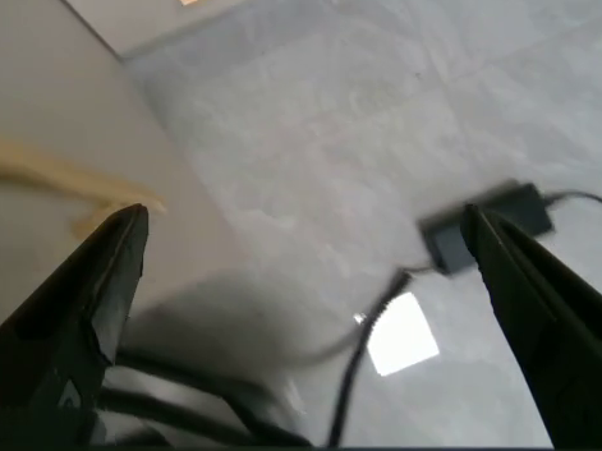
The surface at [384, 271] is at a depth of 76.4 centimetres.
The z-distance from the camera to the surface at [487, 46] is 77.4 centimetres.
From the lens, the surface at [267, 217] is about 76.0 centimetres away.
